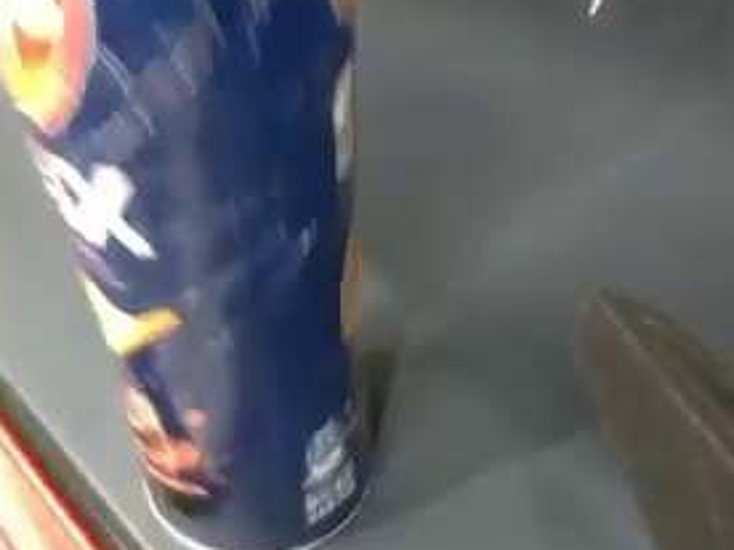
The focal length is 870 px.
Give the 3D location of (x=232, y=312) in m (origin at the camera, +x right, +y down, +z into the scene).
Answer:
(-0.026, 0.007, 0.166)

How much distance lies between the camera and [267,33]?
0.133 metres

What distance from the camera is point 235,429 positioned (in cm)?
19.0

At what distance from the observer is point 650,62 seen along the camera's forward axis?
0.381 meters

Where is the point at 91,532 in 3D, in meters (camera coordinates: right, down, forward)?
(-0.080, 0.076, 0.242)

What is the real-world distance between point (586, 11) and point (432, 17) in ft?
0.267

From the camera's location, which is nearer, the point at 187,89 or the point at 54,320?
the point at 187,89

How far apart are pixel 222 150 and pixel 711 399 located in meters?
0.079

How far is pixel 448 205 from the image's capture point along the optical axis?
1.112 ft

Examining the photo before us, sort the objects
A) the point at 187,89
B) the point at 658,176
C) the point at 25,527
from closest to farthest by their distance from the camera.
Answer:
1. the point at 187,89
2. the point at 25,527
3. the point at 658,176

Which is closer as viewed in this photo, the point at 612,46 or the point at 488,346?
the point at 488,346

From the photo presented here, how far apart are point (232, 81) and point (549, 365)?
0.577 ft

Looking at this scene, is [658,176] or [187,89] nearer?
[187,89]

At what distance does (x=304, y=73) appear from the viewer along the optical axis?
14.3 cm

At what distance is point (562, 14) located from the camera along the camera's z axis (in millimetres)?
402

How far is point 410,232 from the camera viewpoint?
0.328 meters

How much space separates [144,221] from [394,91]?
26.3 cm

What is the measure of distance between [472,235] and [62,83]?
0.695 ft

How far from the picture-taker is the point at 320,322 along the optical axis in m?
0.182

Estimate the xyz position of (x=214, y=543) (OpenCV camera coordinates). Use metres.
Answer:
(-0.041, 0.073, 0.227)

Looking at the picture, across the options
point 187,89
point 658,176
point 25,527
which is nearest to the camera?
point 187,89

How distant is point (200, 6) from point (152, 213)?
3.8 cm

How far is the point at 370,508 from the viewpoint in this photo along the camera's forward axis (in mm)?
244
